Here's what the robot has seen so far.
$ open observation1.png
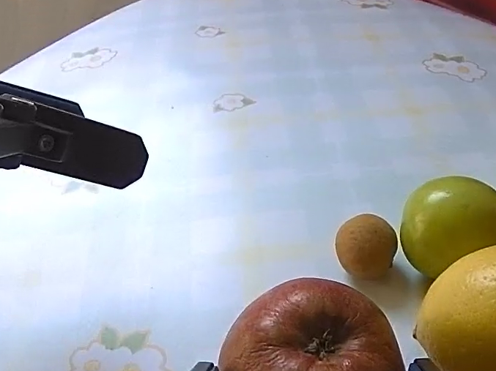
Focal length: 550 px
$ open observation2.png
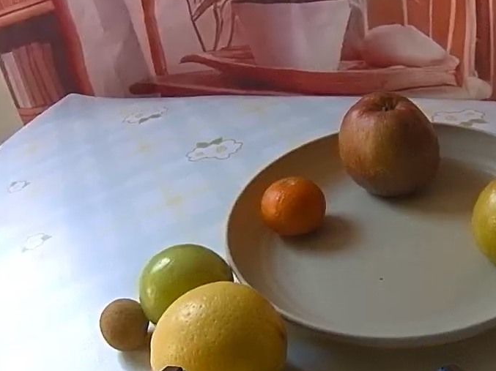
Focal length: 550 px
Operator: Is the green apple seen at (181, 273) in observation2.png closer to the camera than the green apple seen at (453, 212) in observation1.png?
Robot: No
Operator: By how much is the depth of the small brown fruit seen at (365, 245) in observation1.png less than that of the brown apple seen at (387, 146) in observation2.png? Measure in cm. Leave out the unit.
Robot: 8.3
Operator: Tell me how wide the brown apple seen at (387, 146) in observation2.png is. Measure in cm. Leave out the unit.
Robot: 5.9
